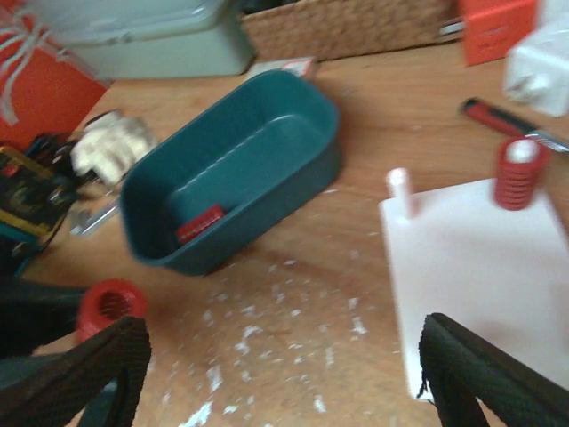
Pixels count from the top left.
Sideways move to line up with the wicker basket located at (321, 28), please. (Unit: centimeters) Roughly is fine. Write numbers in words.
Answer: right: four centimetres
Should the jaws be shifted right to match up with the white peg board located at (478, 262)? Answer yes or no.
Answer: yes
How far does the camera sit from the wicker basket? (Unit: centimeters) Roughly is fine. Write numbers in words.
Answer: forty-two centimetres
